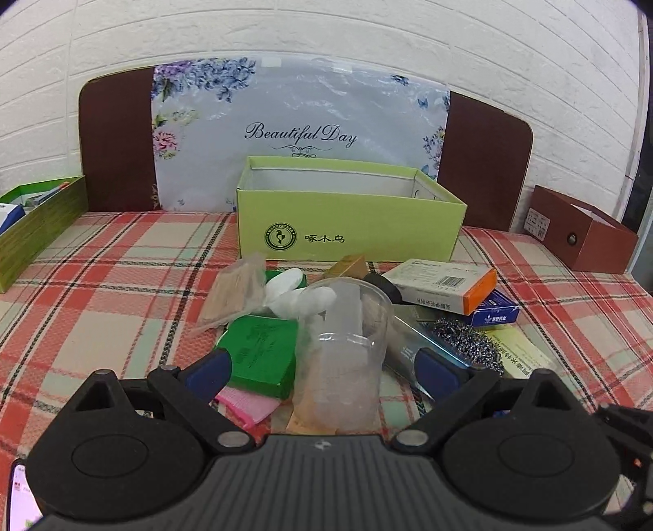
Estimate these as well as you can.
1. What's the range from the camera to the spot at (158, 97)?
0.363 meters
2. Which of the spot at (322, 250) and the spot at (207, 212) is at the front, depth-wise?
the spot at (322, 250)
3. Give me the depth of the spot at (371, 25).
0.359 meters
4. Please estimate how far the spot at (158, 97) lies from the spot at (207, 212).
0.219 meters
